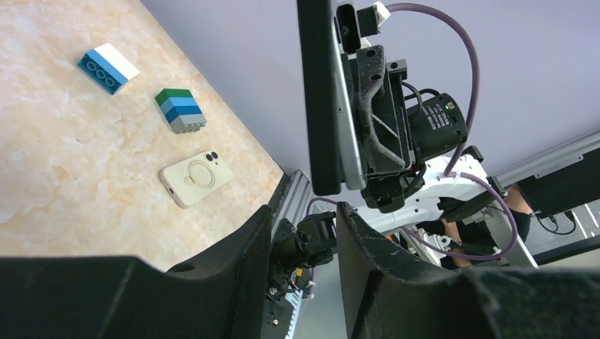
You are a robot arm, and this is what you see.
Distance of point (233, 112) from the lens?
about 76.4 centimetres
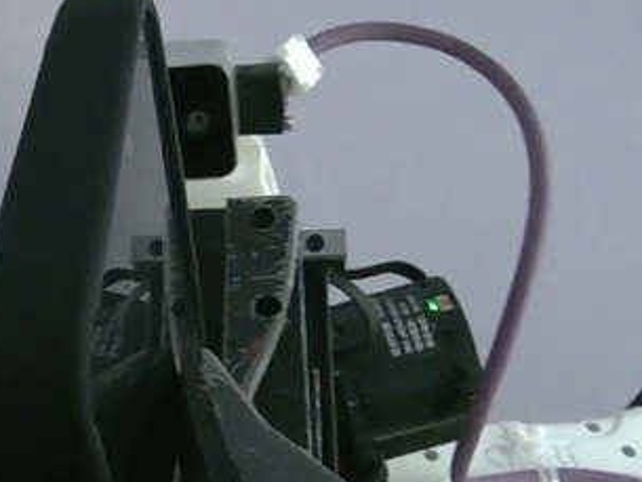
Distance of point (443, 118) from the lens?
about 80.1 centimetres
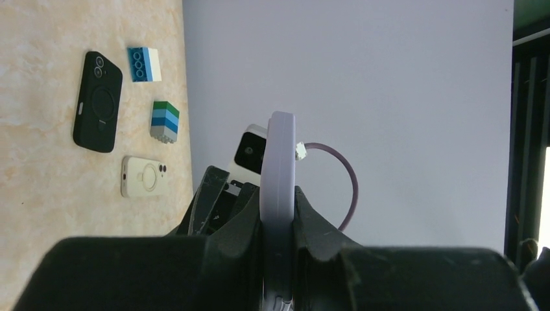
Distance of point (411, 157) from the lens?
about 83.6 centimetres
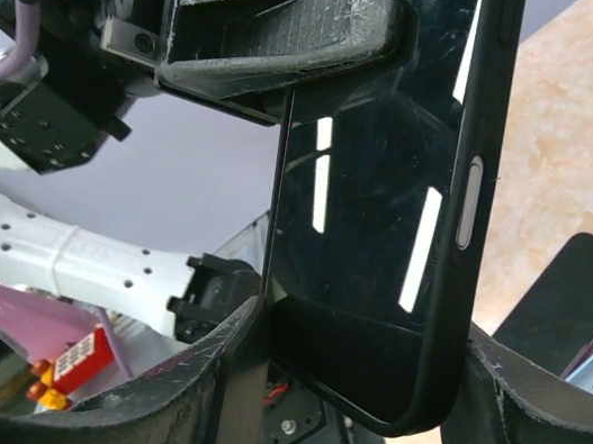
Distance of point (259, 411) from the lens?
about 12.3 centimetres
